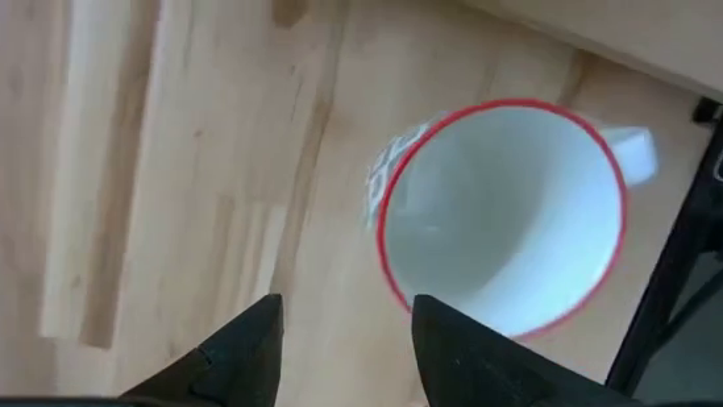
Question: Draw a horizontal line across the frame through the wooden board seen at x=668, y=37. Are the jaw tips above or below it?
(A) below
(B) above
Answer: A

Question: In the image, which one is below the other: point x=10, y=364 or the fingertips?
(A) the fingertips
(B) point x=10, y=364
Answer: B

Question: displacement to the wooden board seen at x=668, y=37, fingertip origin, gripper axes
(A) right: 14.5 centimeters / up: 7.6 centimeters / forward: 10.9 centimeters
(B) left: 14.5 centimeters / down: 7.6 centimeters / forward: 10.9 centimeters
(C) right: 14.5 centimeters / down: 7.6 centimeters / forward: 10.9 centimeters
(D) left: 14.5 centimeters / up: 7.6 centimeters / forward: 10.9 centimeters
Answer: A

